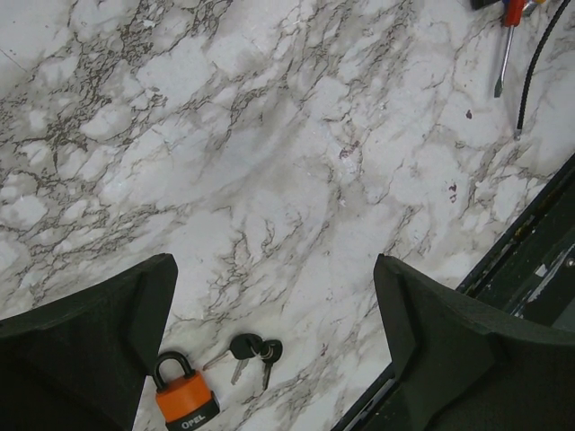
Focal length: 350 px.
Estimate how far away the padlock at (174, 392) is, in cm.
29.4
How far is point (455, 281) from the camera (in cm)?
40.2
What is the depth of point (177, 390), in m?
0.304
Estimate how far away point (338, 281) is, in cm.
35.7
